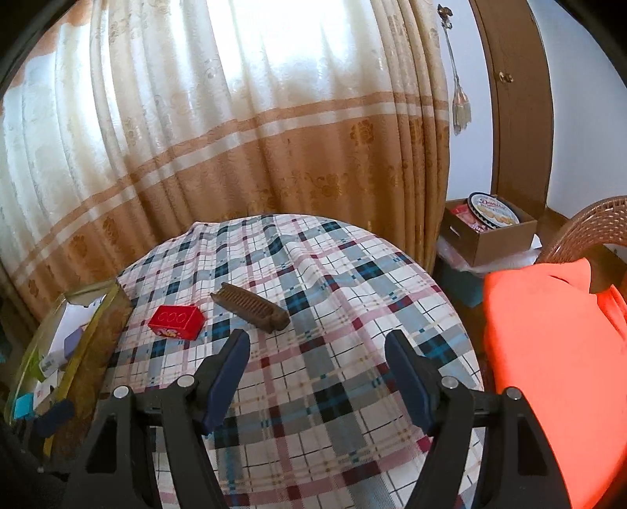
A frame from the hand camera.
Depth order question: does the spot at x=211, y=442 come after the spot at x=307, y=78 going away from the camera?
No
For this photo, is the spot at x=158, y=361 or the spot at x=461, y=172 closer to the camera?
The spot at x=158, y=361
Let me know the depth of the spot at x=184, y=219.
549 millimeters
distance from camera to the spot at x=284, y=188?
588 millimeters
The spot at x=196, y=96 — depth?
392 millimeters
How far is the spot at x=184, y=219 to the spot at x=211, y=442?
558 millimeters
